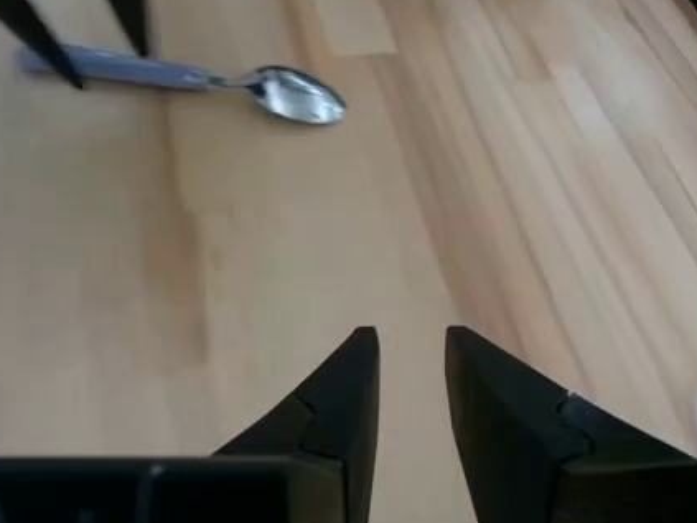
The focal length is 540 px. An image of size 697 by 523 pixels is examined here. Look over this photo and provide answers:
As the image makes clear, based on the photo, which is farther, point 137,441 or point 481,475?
point 137,441

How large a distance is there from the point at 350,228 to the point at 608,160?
0.165 metres

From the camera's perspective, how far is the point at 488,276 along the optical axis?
0.258m

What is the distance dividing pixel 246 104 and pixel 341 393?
9.30 inches

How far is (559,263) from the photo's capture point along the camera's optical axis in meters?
0.268

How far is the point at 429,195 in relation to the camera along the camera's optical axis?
27.4 centimetres

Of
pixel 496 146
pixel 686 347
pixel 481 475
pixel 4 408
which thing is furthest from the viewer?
pixel 496 146

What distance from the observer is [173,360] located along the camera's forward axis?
0.218 m

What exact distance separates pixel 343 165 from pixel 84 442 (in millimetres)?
167

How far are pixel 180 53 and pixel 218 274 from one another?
0.133m

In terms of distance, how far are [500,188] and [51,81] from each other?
9.26 inches

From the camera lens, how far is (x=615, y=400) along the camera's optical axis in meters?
0.240

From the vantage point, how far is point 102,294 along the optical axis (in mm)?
225

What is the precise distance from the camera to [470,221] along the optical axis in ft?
0.889

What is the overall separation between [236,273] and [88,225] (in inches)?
2.68

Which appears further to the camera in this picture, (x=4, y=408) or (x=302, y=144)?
(x=302, y=144)

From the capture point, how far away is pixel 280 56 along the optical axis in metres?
0.300

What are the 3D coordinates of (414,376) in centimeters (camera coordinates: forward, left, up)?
(23.0, -2.9, -5.0)

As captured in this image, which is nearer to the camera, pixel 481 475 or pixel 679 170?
pixel 481 475

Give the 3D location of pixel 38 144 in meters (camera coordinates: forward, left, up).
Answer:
(0.252, 0.144, 0.055)

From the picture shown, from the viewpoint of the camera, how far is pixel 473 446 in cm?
9.3

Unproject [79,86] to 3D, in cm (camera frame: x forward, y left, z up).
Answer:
(25.2, 12.6, 8.2)

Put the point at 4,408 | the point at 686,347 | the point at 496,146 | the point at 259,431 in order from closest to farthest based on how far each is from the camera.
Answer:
1. the point at 259,431
2. the point at 4,408
3. the point at 686,347
4. the point at 496,146
